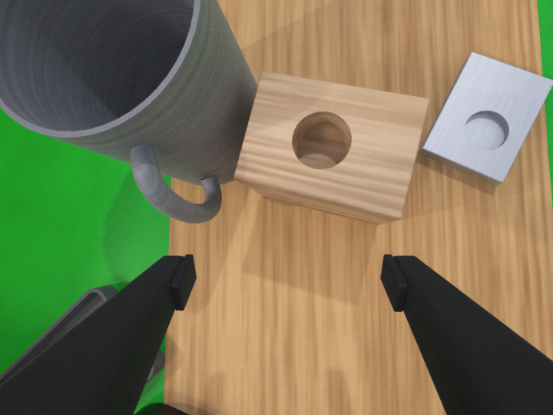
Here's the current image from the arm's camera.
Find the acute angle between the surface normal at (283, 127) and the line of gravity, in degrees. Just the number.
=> 0
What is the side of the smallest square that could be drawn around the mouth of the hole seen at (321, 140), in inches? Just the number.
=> 1.0
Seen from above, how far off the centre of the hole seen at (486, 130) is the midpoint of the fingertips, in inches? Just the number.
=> 4.9
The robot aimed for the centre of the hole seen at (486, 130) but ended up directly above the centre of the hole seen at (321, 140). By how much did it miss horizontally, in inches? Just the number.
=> 3.7
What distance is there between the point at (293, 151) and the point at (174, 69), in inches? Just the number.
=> 2.3
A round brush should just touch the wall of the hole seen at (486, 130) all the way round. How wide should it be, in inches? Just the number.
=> 0.9
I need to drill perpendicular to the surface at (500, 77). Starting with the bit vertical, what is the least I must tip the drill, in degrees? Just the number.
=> 0
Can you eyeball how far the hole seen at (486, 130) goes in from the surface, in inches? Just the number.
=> 0.2
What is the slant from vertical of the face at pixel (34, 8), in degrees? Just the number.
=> 0
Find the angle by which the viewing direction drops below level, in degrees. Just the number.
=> 78
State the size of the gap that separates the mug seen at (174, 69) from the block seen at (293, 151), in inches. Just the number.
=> 0.4
